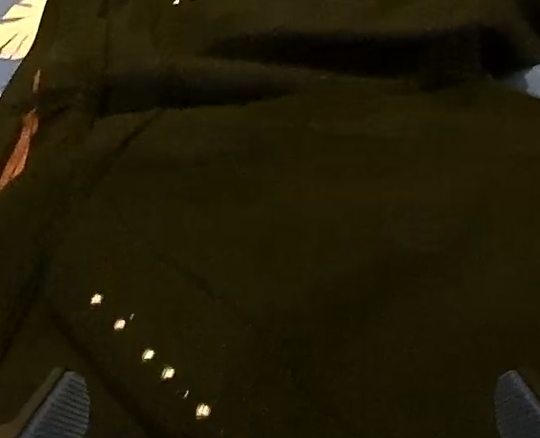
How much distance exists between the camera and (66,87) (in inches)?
10.76

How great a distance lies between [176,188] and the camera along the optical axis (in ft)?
0.709

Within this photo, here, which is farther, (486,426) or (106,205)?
(106,205)

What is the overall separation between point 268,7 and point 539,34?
198 millimetres

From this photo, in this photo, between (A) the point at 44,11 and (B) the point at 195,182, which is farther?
(A) the point at 44,11

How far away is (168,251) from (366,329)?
3.25 inches

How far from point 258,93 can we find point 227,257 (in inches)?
4.27

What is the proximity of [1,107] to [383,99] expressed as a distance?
0.234 m

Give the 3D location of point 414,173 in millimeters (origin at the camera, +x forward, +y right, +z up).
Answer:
(226, 67, 21)

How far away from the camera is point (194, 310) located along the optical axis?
183 millimetres

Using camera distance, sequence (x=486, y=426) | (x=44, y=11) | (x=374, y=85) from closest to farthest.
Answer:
(x=486, y=426) < (x=374, y=85) < (x=44, y=11)

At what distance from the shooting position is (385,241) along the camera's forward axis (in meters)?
0.202

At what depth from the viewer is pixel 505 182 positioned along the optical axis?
0.224 meters

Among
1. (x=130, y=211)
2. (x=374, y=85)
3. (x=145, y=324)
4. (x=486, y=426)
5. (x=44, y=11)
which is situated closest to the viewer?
(x=486, y=426)

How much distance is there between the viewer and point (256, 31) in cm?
30.2

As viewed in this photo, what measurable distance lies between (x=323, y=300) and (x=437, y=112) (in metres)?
0.133

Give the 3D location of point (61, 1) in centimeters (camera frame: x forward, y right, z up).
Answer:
(35.8, -17.1, 17.7)

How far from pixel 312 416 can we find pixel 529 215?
13.6cm

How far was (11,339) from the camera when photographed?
0.582 feet

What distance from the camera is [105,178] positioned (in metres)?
0.218

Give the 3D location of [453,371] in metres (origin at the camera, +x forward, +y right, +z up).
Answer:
(0.167, 0.066, -0.055)

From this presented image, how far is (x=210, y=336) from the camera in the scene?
6.93 inches

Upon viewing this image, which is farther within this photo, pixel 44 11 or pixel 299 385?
pixel 44 11
